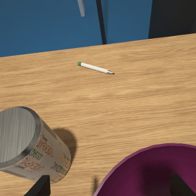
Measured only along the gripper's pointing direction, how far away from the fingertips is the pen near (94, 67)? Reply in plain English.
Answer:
The pen near (94, 67) lies ahead of the gripper tips, along the gripper axis, by 10.0 inches.
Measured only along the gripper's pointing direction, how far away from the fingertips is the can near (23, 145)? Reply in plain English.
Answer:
The can near (23, 145) lies ahead of the gripper tips, along the gripper axis, by 1.6 inches.
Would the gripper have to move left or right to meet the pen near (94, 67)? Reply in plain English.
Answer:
In the photo, the pen near (94, 67) is found to the left of the gripper.
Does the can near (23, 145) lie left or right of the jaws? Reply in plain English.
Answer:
From the hand's current position, the can near (23, 145) is to the left.
